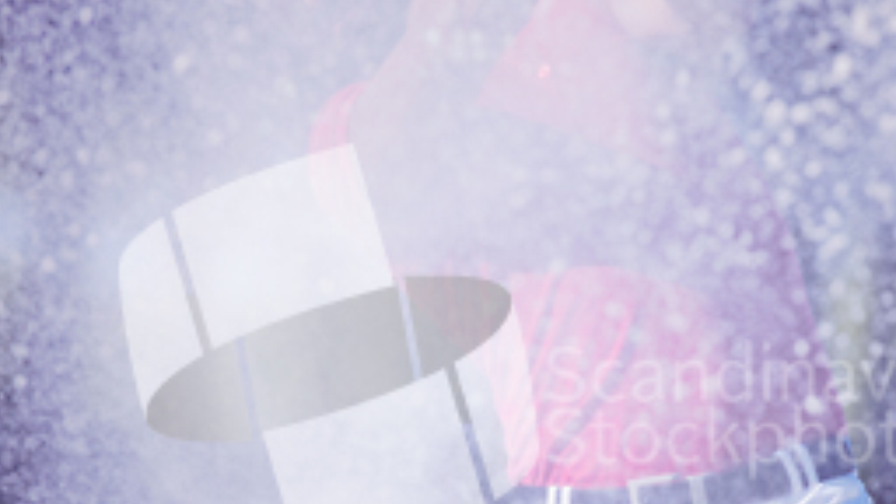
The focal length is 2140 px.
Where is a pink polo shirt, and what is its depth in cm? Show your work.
Position in the image: (628, 253)
Edge pixels: (537, 8), (719, 463)
Size in pixels = √((719 − 537)² + (463 − 8)²) = 490 px
True size ≈ 55.3 cm
Depth = focal length × true size ÷ size in pixels = 2140 × 55.3 ÷ 490 = 241.5 cm
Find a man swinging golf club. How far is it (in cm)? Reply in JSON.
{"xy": [635, 470], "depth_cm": 231.3}
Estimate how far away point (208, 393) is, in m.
2.65
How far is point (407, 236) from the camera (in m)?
2.58
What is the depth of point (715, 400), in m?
2.33
